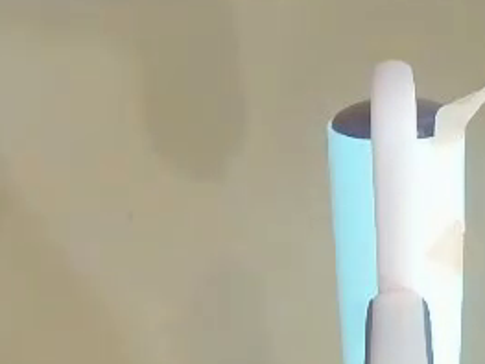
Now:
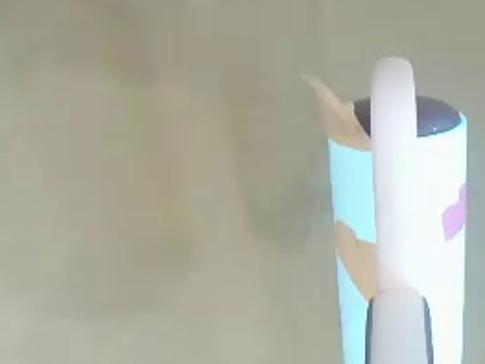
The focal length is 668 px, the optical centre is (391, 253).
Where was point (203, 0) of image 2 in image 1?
out of view
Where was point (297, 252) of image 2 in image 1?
out of view
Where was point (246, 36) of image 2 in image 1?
out of view
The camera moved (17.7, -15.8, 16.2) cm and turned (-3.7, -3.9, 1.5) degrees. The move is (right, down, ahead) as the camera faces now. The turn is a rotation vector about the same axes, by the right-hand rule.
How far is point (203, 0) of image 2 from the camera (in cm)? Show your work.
In image 1: out of view, so can't triangulate
Depth ~ 24.7 cm
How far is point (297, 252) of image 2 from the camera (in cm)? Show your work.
In image 1: out of view, so can't triangulate
Depth ~ 31.1 cm
